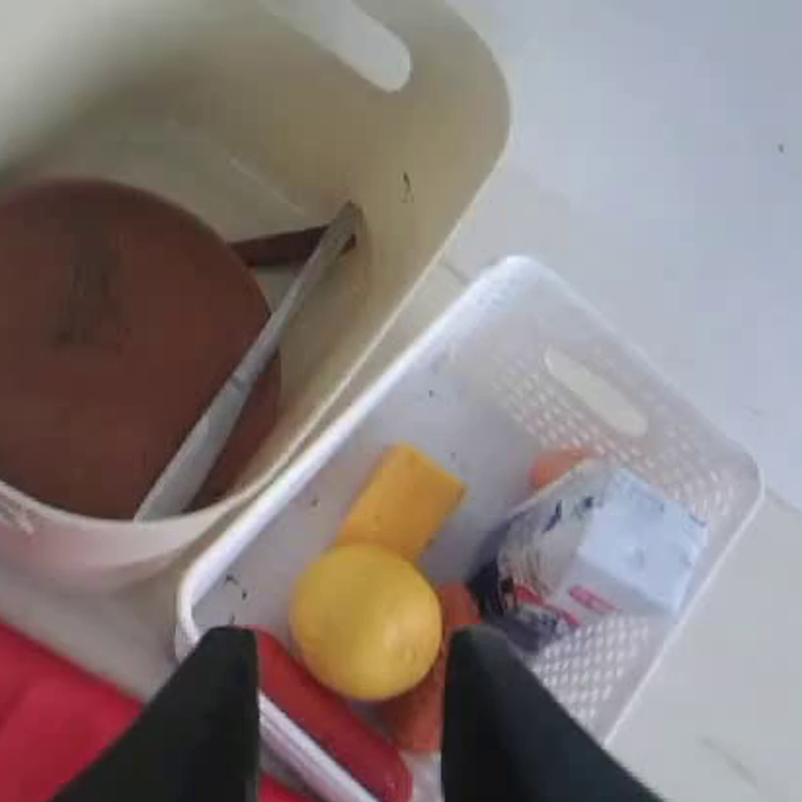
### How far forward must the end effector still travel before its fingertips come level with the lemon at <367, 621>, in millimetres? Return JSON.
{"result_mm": 204}

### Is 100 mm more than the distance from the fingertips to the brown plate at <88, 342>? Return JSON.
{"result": false}

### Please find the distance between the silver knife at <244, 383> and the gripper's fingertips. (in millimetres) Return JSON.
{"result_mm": 294}

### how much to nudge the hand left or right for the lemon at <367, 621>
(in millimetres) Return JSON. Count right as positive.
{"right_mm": 8}

